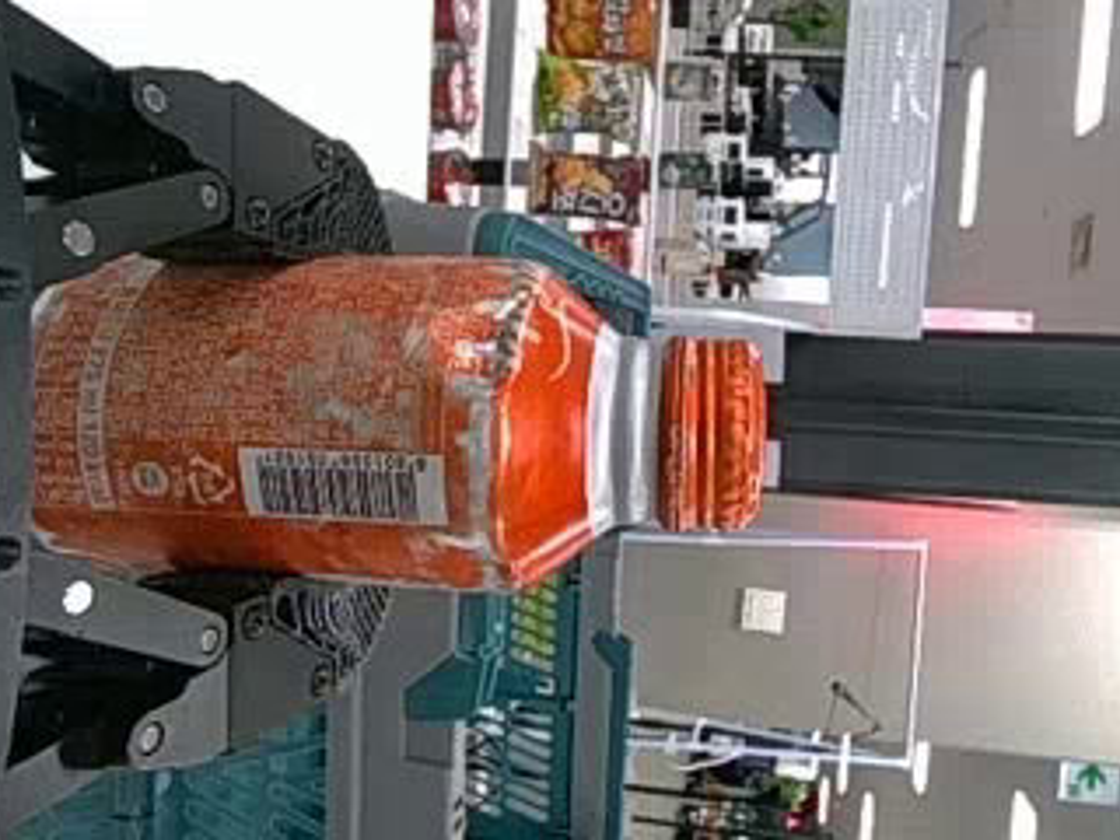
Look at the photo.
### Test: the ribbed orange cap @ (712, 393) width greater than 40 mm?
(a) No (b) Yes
a

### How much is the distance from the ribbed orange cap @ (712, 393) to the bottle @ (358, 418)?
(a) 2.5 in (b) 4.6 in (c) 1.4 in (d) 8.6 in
a

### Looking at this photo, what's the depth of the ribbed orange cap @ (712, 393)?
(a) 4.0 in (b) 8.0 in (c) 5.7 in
c

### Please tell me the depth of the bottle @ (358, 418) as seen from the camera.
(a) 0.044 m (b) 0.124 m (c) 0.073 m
b

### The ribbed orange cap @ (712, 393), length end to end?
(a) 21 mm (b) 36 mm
b

